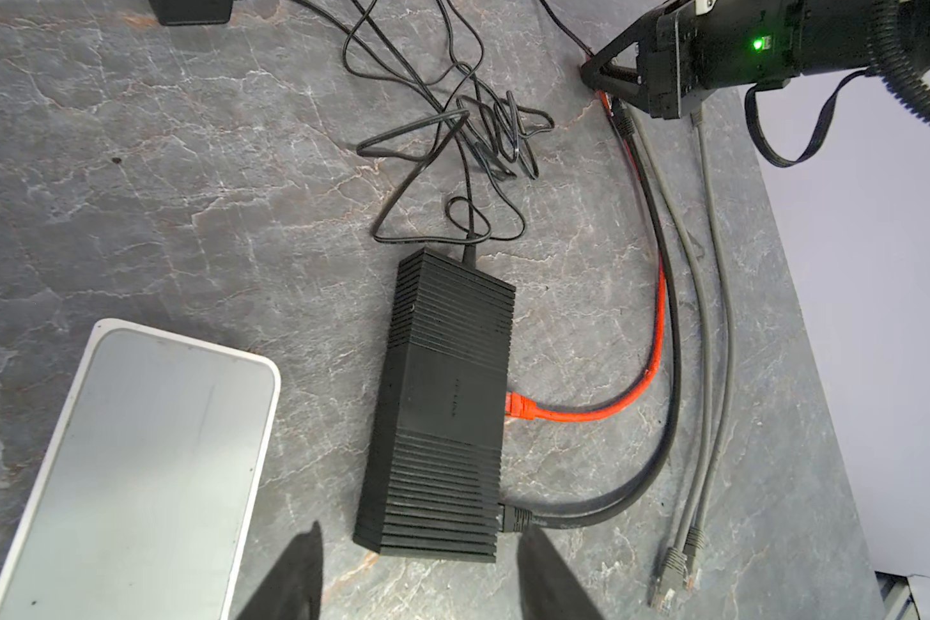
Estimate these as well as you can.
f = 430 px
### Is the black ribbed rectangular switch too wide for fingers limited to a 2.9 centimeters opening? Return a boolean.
true

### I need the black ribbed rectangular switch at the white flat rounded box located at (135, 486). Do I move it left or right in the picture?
left

